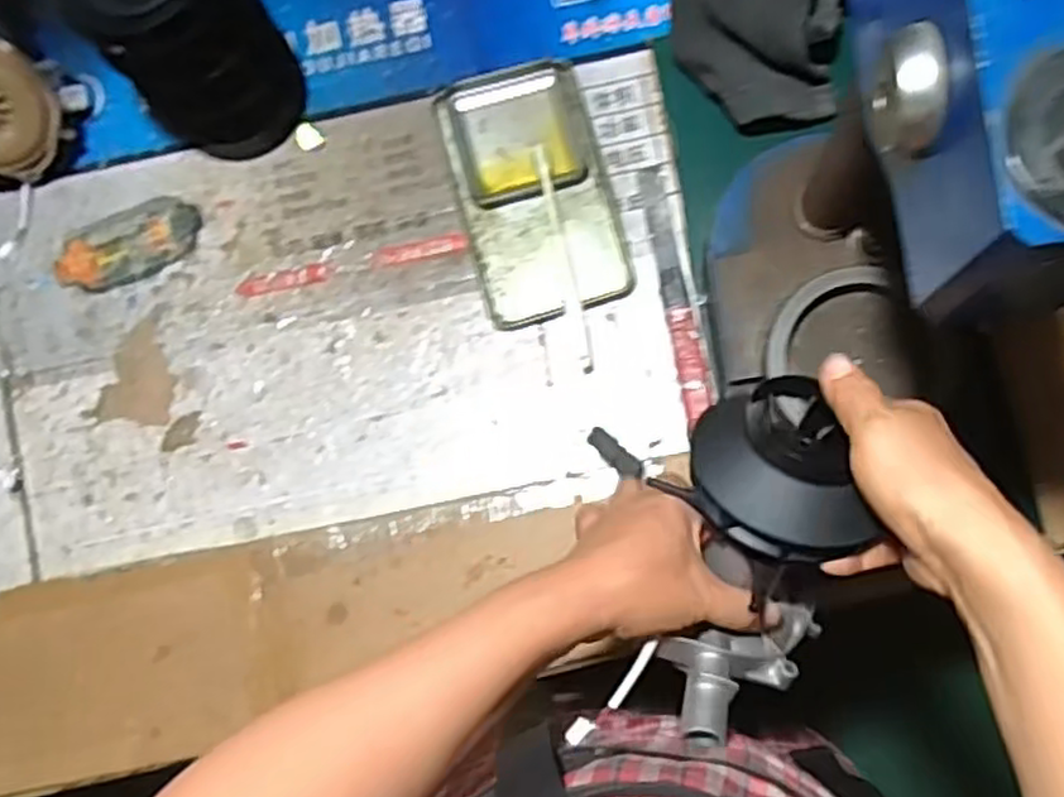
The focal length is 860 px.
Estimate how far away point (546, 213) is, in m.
0.666
